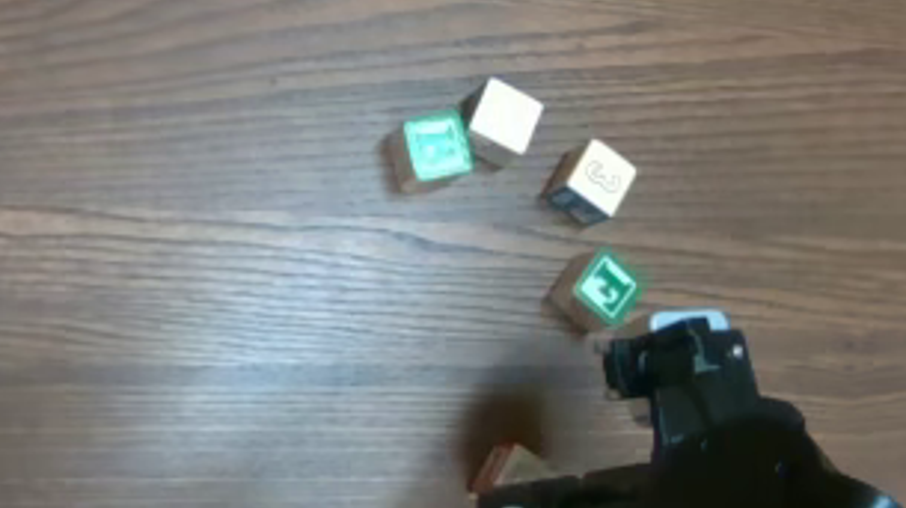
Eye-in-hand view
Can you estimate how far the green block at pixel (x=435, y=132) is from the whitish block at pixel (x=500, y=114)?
About 3.5 centimetres.
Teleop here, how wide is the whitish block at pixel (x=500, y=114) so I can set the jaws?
About 3.7 centimetres.
